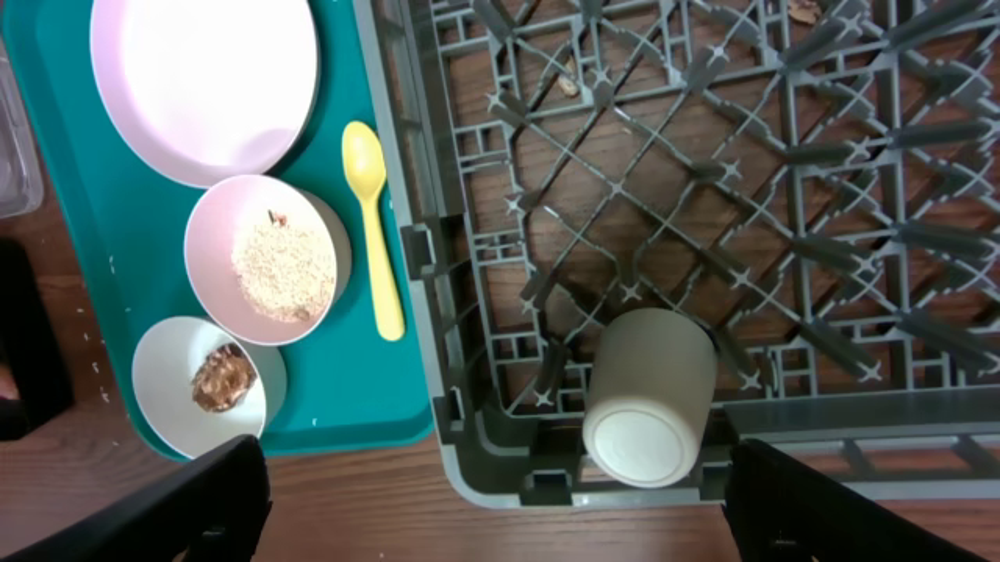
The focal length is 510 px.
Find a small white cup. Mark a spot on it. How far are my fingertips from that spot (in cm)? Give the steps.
Where the fingertips would meet: pixel (494, 465), depth: about 9.5 cm
Small white cup: pixel (178, 342), depth: about 40.4 cm
Forward = object depth - fingertip depth = 40.4 - 9.5 = 30.9 cm
Right of the fingertips: about -25.4 cm
Down from the fingertips: about 1.6 cm
Straight-line distance = sqrt(forward^2 + right^2 + down^2) = sqrt(30.9^2 + (-25.4)^2 + 1.6^2) = 40.0 cm
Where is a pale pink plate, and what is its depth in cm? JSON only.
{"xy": [207, 63], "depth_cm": 37.6}
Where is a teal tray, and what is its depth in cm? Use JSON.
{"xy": [355, 408], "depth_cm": 41.1}
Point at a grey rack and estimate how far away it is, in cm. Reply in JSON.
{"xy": [789, 220], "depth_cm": 30.6}
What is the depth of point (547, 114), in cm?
32.3
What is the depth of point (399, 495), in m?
0.421
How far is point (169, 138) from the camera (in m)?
0.393
